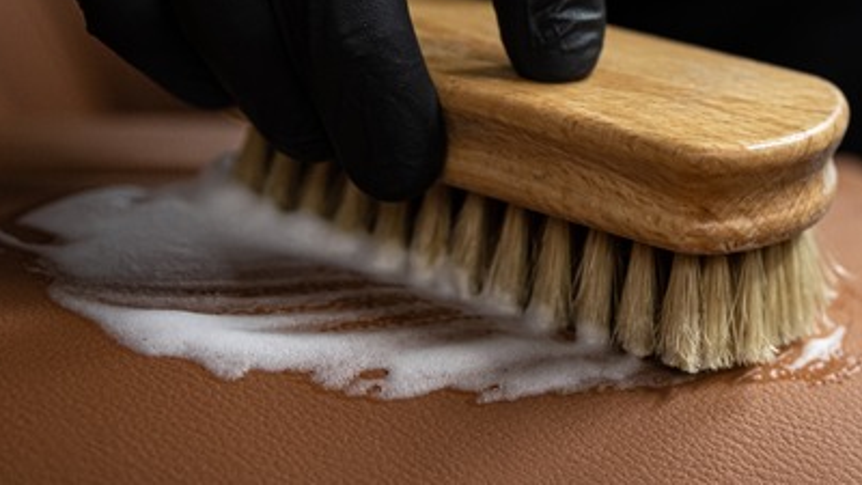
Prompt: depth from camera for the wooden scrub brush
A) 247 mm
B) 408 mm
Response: B)

